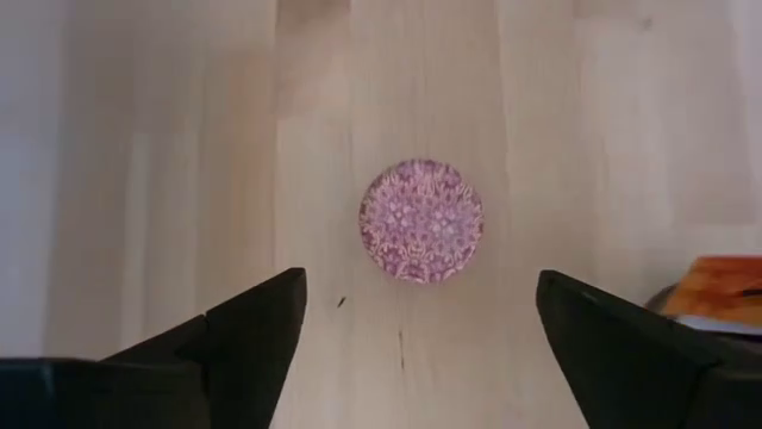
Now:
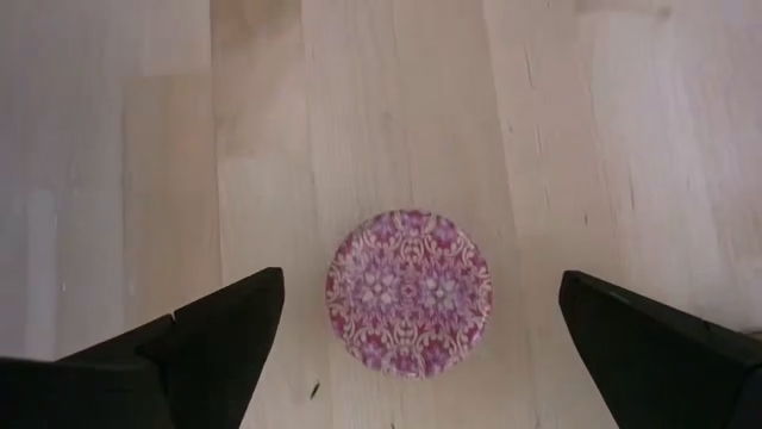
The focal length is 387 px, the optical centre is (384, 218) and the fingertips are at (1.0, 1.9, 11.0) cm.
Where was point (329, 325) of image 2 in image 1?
[360, 239]
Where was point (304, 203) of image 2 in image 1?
[344, 150]
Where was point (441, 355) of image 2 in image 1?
[442, 267]
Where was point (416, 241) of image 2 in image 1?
[429, 182]
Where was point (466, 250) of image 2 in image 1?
[466, 191]
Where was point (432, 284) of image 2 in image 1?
[439, 215]
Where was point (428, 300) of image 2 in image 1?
[435, 227]
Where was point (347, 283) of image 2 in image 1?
[376, 209]
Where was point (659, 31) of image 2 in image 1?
[642, 36]
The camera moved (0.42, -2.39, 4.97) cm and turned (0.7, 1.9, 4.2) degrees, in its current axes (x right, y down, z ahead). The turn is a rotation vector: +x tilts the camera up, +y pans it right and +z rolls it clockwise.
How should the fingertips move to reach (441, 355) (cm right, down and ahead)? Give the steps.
Same point in image 1: (442, 267)
Lens distortion: small
Without the rotation = (442, 267) rotated by (-0.7, -1.9, -4.2) degrees = (433, 268)
Shift in y = 268 - 355 = -87 px
Pixels from centre = 268 - 218 = 50 px
Depth = (focal length * move down - pixels from centre * move ahead) / shift = (387 * (-2.39) - 50 * 4.97) / (-87) = (-924.93 - 248.5) / (-87) = -1173.43 / (-87) = 13.5 cm
Right of the camera = (x - centre x) * depth / focal length = (441 - 384) * 13.5 / 387 = 2.0 cm
Down from the camera = (y - centre y) * depth / focal length = (355 - 218) * 13.5 / 387 = 4.8 cm
Offset = (right, down, depth) - fingertips = (2.0, 4.8, 13.5) - (1.0, 1.9, 11.0) = (1.0, 2.9, 2.5) cm
If I closed now, would that point be between the fingertips? no
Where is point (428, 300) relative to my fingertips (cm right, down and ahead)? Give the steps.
Same point in image 1: (435, 227)
Lens distortion: small
Without the rotation = (435, 227) rotated by (-0.7, -1.9, -4.2) degrees = (423, 228)
Shift in y = 228 - 300 = -72 px
Pixels from centre = 228 - 218 = 10 px
Depth = (focal length * move down - pixels from centre * move ahead) / shift = (387 * (-2.39) - 10 * 4.97) / (-72) = (-924.93 - 49.7) / (-72) = -974.63 / (-72) = 13.5 cm
Right of the camera = (x - centre x) * depth / focal length = (428 - 384) * 13.5 / 387 = 1.5 cm
Down from the camera = (y - centre y) * depth / focal length = (300 - 218) * 13.5 / 387 = 2.9 cm
Offset = (right, down, depth) - fingertips = (1.5, 2.9, 13.5) - (1.0, 1.9, 11.0) = (0.5, 1.0, 2.5) cm
If I closed now, would that point be between the fingertips? no
